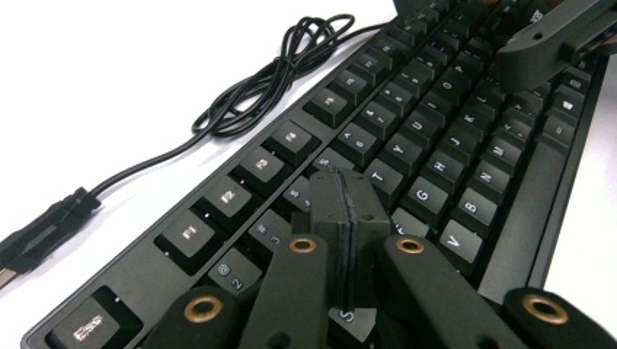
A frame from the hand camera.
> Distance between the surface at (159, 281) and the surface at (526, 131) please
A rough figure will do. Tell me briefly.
Roughly 177 mm in a straight line.
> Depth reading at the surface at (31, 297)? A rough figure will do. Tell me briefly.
113 mm from the camera.
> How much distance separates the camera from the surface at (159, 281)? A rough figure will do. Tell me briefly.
Approximately 103 mm.
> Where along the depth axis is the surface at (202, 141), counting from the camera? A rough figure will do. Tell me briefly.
158 mm, roughly.
